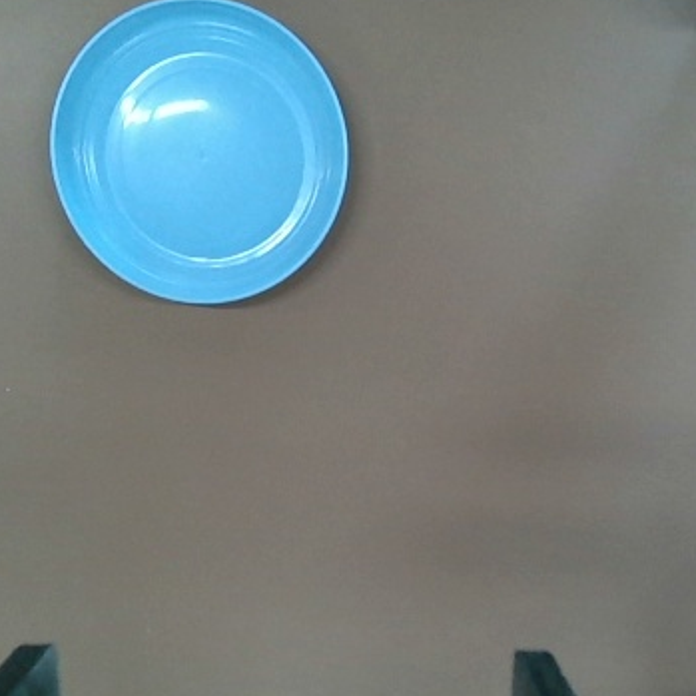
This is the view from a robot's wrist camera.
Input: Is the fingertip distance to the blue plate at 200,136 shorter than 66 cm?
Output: yes
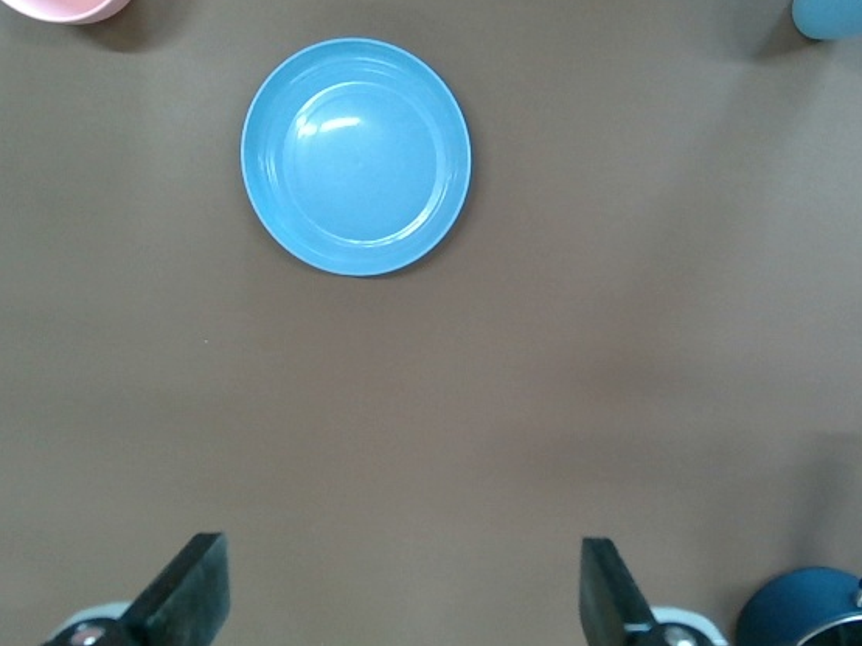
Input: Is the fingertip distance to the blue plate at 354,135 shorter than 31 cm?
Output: no
